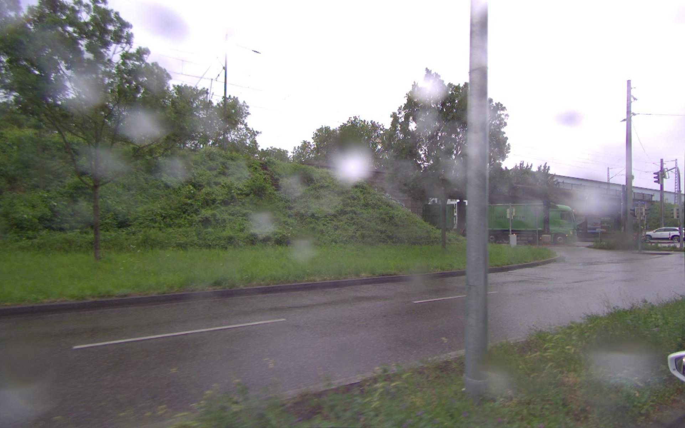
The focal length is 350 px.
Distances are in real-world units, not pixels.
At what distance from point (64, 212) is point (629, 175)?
121 ft

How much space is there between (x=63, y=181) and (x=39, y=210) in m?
3.86

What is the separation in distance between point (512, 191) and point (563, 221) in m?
11.2

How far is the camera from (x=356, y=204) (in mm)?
23235

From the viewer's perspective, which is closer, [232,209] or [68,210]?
[68,210]

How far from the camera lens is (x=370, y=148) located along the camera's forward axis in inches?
2884

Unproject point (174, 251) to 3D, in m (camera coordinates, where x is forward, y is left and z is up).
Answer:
(13.43, 6.42, -1.36)

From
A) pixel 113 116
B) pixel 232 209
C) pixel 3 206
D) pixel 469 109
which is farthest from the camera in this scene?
pixel 232 209

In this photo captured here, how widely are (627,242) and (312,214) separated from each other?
25197mm

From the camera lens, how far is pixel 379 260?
475 inches

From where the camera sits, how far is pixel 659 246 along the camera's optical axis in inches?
1048

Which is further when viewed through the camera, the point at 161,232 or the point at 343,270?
the point at 161,232

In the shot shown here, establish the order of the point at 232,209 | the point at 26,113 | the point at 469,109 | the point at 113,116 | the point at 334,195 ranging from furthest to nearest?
the point at 334,195 → the point at 232,209 → the point at 113,116 → the point at 26,113 → the point at 469,109

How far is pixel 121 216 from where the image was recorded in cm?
1515

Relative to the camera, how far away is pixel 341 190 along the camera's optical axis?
24830 mm

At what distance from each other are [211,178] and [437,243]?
13.3m

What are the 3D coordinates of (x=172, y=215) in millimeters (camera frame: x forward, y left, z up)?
(16562, 7970, -88)

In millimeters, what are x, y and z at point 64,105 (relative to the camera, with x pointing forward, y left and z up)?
(9134, 7164, 2696)

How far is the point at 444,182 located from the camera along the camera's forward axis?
16.1 m

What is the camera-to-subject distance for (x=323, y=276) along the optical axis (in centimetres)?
1028

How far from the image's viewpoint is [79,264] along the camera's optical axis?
1044cm

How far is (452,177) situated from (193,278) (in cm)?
1144

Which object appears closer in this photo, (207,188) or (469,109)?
(469,109)
